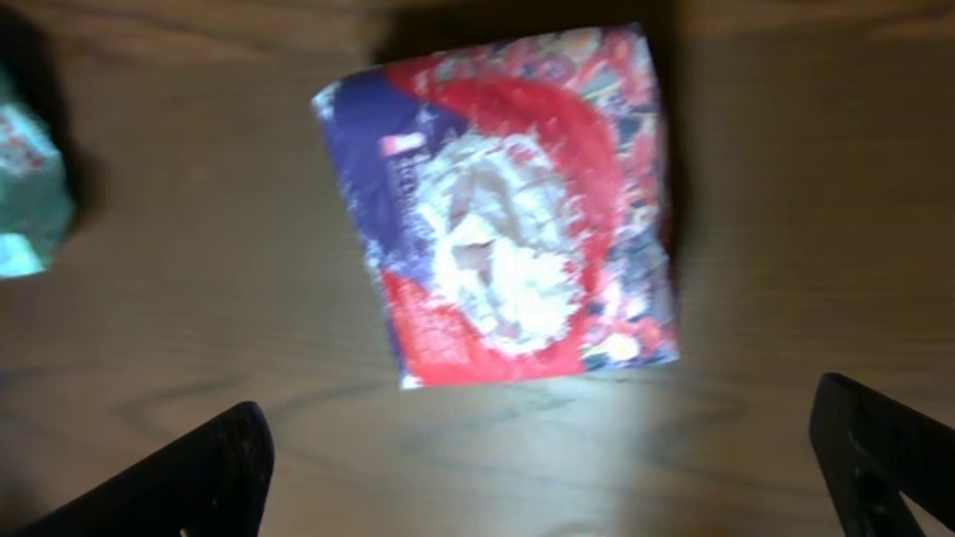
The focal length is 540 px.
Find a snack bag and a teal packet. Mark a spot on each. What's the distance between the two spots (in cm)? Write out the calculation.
Snack bag: at (498, 139), depth ≈ 17.6 cm
Teal packet: at (35, 197), depth ≈ 26.1 cm
Offset across the image ≈ 23.2 cm
Depth offset = 26.1 − 17.6 = 8.5 cm
Total distance = √(offset across the image² + depth offset²) = √(23.2² + 8.5²) = 24.7 cm
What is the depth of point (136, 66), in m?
0.251
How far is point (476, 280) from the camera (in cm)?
19.3
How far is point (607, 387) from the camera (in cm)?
28.2
